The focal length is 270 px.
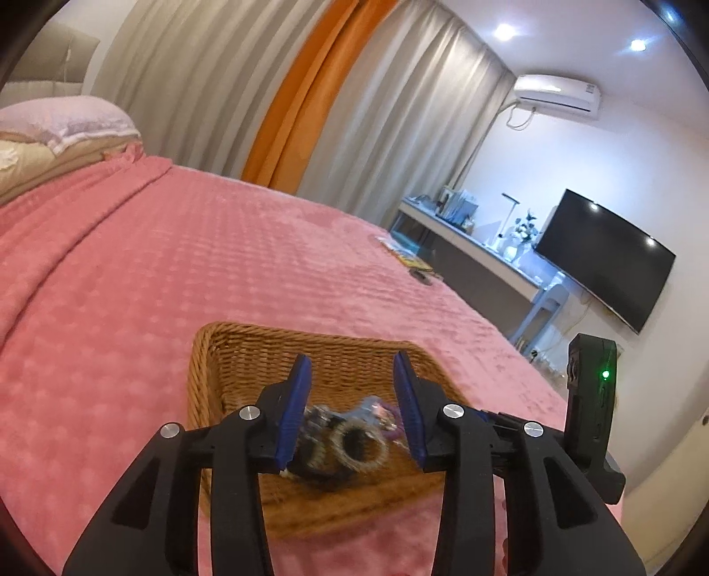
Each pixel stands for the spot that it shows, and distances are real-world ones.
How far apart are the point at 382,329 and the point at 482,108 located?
2.65 m

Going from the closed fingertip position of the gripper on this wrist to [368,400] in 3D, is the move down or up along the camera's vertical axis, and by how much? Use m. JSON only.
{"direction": "down", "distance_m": 0.052}

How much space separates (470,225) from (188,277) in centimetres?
224.2

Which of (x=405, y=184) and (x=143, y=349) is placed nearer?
(x=143, y=349)

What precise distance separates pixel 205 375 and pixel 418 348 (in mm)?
273

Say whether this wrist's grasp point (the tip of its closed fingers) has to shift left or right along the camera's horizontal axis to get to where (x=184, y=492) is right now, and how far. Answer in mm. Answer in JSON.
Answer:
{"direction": "left", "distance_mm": 46}

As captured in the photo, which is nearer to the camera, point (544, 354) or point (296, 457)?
point (296, 457)

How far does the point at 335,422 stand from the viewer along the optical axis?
208 mm

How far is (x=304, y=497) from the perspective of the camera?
17.3 cm

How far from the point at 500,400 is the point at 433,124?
2.23 m

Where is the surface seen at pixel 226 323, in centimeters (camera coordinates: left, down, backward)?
(12.2, 2.9, -23.9)

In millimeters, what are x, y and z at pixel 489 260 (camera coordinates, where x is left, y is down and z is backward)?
(-776, -187, -1424)

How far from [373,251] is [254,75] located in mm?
1447

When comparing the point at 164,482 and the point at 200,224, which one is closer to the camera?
the point at 164,482

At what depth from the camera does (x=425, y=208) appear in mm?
2032

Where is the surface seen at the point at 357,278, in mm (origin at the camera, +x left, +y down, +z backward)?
(-8, -36, -653)

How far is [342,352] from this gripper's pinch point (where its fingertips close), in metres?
0.18

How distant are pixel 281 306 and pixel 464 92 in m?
2.54

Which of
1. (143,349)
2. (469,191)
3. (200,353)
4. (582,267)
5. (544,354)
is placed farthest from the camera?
(469,191)

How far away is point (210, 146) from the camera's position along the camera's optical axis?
140.0cm

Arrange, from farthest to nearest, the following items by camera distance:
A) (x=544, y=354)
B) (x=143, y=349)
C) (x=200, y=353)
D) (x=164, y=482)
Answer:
(x=544, y=354) > (x=143, y=349) > (x=200, y=353) > (x=164, y=482)

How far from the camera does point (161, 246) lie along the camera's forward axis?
0.39 meters

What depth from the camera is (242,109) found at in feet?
4.41

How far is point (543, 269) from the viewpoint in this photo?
5.188 ft

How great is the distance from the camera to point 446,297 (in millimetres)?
876

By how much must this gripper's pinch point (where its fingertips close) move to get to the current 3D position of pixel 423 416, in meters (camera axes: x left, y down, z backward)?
(-0.022, 0.005, 0.052)

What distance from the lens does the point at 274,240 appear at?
0.64 m
